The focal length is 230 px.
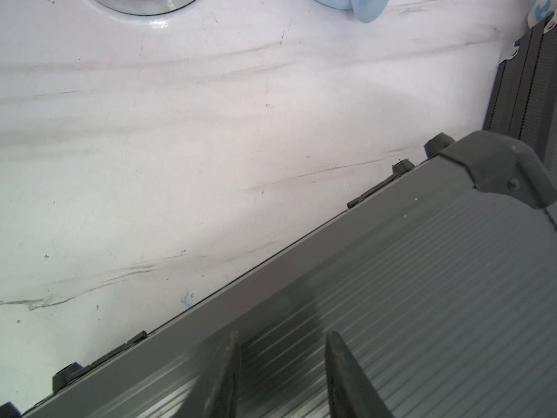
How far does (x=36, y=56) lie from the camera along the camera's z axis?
19.7cm

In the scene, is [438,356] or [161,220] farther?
[161,220]

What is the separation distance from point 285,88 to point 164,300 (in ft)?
0.67

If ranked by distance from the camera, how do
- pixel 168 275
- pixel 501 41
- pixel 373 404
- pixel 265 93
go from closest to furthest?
1. pixel 373 404
2. pixel 168 275
3. pixel 265 93
4. pixel 501 41

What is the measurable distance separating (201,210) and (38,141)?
5.76 inches

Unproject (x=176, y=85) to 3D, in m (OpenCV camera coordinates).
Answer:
(-0.094, -0.105, 0.210)

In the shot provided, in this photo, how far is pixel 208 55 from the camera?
218 millimetres

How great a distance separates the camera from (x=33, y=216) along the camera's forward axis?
178 millimetres

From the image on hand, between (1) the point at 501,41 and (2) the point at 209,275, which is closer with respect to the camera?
(2) the point at 209,275

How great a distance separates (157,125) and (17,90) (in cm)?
12.1

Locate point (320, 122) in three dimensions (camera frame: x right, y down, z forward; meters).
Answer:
(0.039, -0.076, 0.222)

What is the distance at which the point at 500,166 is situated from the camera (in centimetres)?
12.8

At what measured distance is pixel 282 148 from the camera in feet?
0.70

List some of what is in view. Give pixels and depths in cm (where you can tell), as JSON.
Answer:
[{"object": "counter", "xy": [146, 163], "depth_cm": 19.6}, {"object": "large ribbed black case", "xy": [400, 307]}]

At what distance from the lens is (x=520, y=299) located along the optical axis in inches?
4.63

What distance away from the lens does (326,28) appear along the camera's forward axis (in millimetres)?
234

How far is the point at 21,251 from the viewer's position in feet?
0.57

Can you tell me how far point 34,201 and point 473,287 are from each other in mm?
298
